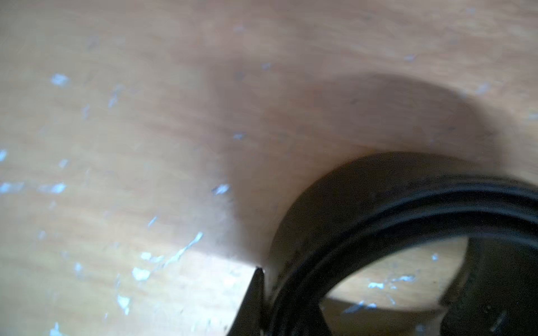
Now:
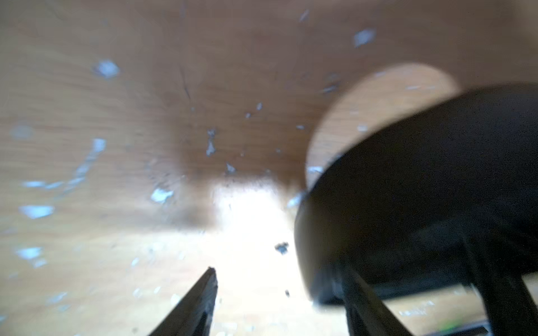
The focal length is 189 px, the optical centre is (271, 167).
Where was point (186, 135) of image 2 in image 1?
[263, 241]
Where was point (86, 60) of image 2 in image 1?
[207, 182]
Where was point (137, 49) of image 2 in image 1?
[245, 179]
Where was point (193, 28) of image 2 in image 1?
[291, 168]
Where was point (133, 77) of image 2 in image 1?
[235, 196]
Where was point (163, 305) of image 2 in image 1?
out of view
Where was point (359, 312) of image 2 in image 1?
on the gripper
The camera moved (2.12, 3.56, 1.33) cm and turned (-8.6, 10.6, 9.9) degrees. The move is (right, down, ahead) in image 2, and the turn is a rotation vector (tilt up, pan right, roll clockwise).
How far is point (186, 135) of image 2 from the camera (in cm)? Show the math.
In image 1: (263, 241)
Lens distortion: small
Corrected for the turn = (263, 241) rotated by (8.6, -10.6, -9.9) degrees = (239, 214)
Shift in y = 214 − 135 = 79 px
Pixels from centre = 214 − 167 = 47 px
Depth = (focal length × move down − pixels from centre × move ahead) ÷ shift = (189 × 3.56 − 47 × 1.33) ÷ 79 = (672.84 − 62.51) ÷ 79 = 610.33 ÷ 79 = 7.7 cm
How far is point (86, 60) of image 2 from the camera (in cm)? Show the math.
In image 1: (207, 182)
Lens distortion: small, but non-square pixels can throw off triangulation
Depth ≈ 6.6 cm
